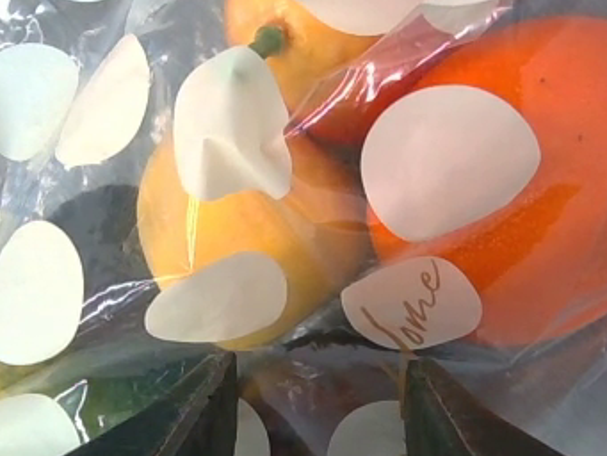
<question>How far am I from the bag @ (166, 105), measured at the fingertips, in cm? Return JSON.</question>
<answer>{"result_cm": 6.2}</answer>
